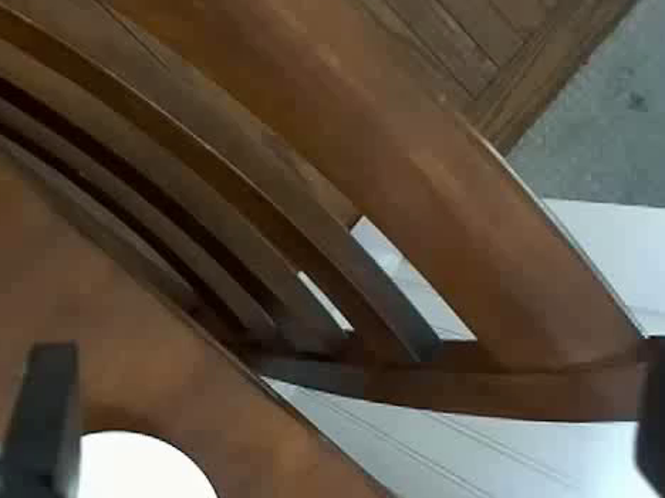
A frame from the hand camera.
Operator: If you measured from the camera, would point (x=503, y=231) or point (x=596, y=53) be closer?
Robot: Point (x=503, y=231).
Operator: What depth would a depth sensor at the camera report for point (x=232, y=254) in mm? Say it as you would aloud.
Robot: Six hundred eighty-nine millimetres.
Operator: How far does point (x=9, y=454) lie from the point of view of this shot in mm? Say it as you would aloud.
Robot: One hundred twenty-one millimetres.
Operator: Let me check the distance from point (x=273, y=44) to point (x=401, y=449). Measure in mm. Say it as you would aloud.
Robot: Six hundred fifty-four millimetres.
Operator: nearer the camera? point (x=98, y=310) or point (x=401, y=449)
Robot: Point (x=98, y=310).
